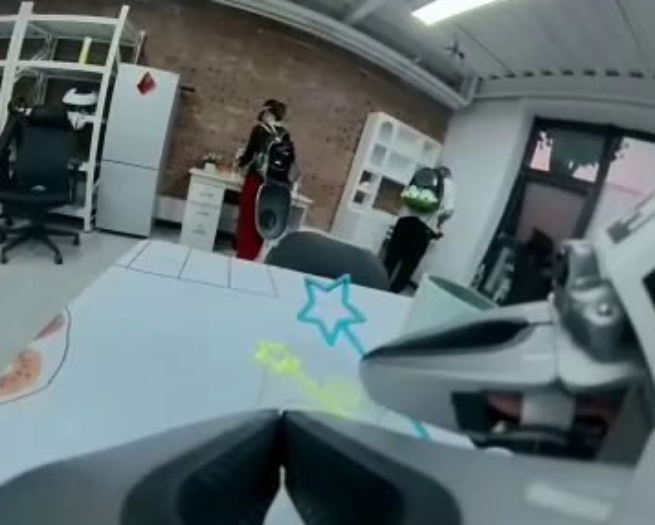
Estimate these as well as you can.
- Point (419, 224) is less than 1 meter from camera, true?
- No.
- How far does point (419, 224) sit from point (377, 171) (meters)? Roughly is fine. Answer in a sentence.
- Measured in 3D, the distance from point (377, 171) to point (419, 224) is 0.9 meters.
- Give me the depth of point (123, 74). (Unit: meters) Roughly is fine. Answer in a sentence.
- Seen from the camera, point (123, 74) lies at a depth of 1.6 meters.
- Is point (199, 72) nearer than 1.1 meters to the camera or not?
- No.
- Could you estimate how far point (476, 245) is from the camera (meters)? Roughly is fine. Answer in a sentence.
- The range from the camera to point (476, 245) is 3.1 meters.
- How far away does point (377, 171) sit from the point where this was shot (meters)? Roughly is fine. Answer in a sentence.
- The estimated depth of point (377, 171) from the camera is 3.2 meters.
